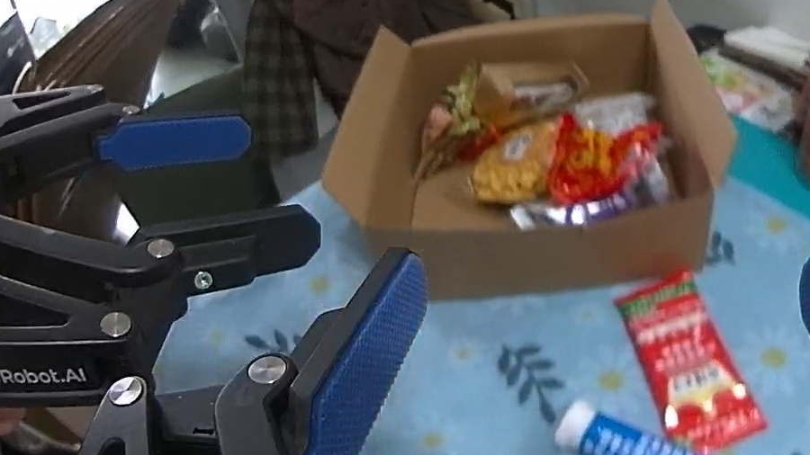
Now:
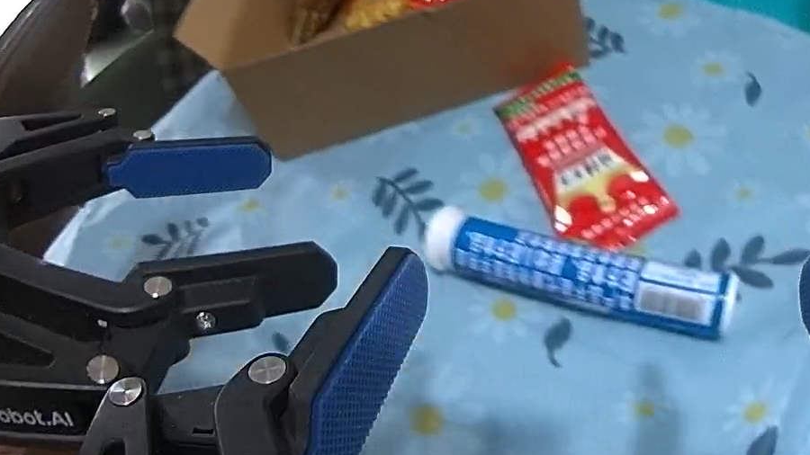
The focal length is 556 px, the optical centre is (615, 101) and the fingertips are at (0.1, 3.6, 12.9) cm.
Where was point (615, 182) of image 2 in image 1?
[719, 395]
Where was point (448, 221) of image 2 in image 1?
[580, 416]
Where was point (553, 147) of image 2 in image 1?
[668, 353]
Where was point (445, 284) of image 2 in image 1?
out of view
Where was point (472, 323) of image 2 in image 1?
out of view
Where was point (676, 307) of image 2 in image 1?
out of view
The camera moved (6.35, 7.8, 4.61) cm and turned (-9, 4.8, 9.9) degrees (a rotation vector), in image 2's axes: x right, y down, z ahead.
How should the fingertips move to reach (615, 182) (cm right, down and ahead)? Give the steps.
Same point in image 1: (719, 395)
Lens distortion: too large to triangulate
Depth ≈ 28.9 cm
Right of the camera = (x - centre x) · depth / focal length = (615 - 615) · 28.9 / 556 = 0.0 cm
Down from the camera = (y - centre y) · depth / focal length = (182 - 101) · 28.9 / 556 = 4.2 cm
From the fingertips = (right, down, depth) - fingertips = (0.0, 4.2, 28.9) - (0.1, 3.6, 12.9) = (-0.1, 0.6, 16.0) cm
Between the fingers? no
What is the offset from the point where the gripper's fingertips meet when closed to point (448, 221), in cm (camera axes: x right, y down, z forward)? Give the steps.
Same point in image 1: (580, 416)
Lens distortion: too large to triangulate
Depth ≈ 25.5 cm
Right of the camera ≈ -8.1 cm
Down from the camera ≈ 5.8 cm
From the fingertips = (right, down, depth) - fingertips = (-8.1, 5.8, 25.5) - (0.1, 3.6, 12.9) = (-8.2, 2.2, 12.6) cm
Between the fingers? no
